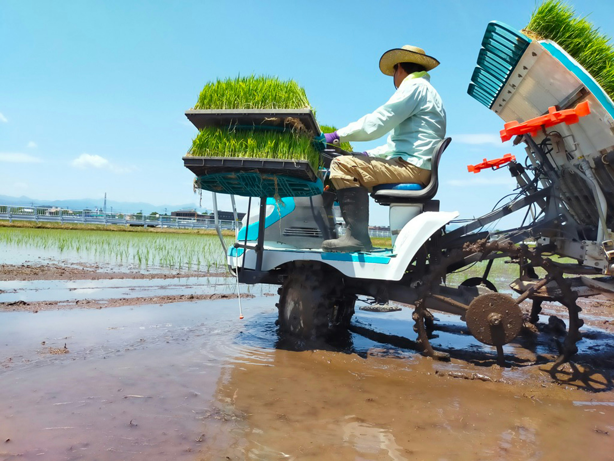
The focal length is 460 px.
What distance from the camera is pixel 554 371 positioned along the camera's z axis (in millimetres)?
3705

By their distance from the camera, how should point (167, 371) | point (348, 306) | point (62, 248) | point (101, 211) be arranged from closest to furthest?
point (167, 371) < point (348, 306) < point (62, 248) < point (101, 211)

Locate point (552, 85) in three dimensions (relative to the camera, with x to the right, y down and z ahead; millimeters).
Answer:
(1871, -1105, 3484)

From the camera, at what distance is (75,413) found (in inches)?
104

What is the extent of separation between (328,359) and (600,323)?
4617 mm

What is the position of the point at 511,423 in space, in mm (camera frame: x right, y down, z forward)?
(1252, 1180, 2809)

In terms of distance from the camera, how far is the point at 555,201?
4207 millimetres

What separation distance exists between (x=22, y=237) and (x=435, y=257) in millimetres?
17466

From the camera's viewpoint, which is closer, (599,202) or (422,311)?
(599,202)

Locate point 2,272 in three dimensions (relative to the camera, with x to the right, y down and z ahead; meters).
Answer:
(-5.71, 0.78, 8.59)

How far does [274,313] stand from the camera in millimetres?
6266

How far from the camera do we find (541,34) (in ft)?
11.4

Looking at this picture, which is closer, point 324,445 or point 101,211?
point 324,445

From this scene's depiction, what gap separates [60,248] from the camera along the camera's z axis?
13.9 meters

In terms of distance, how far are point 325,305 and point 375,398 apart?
3.98ft

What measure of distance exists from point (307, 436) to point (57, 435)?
1298 mm

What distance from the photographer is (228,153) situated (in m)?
3.71

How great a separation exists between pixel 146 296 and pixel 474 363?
195 inches

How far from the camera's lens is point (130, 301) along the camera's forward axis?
642 cm

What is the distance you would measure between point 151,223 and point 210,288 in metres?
29.0

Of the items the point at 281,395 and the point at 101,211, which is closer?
the point at 281,395

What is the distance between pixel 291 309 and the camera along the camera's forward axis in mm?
4328

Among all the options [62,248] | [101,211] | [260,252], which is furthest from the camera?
[101,211]
